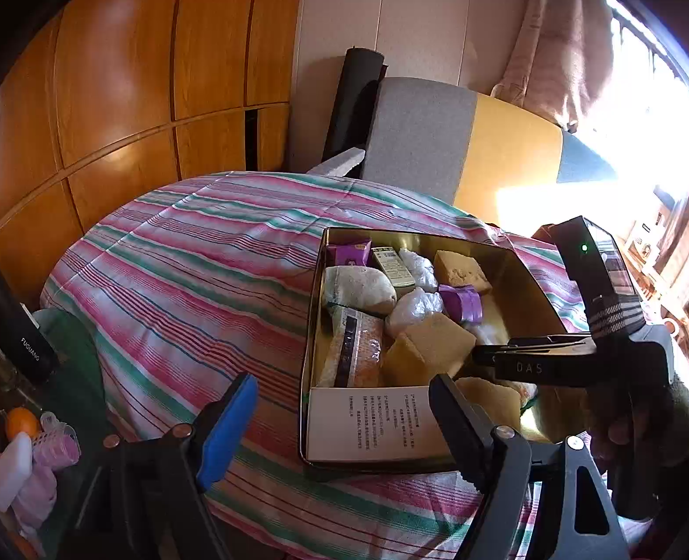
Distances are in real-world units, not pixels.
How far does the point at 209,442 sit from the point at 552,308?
34.3 cm

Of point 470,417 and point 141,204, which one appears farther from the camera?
point 141,204

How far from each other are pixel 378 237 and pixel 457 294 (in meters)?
0.127

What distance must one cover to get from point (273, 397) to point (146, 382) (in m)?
0.130

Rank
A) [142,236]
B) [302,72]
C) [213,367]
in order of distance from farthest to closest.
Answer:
[302,72]
[142,236]
[213,367]

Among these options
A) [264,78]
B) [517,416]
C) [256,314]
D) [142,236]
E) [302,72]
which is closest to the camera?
[517,416]

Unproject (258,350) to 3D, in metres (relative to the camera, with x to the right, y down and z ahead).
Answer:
(-0.082, 0.066, 0.242)

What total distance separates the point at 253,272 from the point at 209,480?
29.5cm

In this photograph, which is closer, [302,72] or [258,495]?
[258,495]

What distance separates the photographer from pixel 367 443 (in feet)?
0.436

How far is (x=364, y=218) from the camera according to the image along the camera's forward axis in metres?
0.468

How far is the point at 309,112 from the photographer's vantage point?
3.920 ft

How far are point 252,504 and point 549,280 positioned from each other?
53.6 cm

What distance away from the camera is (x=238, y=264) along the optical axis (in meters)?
0.343

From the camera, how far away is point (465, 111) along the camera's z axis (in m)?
0.790

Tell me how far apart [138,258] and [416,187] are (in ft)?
3.041

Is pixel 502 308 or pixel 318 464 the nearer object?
pixel 318 464

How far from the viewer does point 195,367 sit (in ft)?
0.710

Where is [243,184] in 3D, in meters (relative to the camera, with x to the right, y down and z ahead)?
(-0.230, -0.222, 0.563)

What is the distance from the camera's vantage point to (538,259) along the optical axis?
433 millimetres

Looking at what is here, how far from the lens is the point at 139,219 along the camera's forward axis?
0.443 metres

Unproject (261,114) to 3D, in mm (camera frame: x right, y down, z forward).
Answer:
(-347, -713, 955)

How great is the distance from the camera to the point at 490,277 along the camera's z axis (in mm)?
366
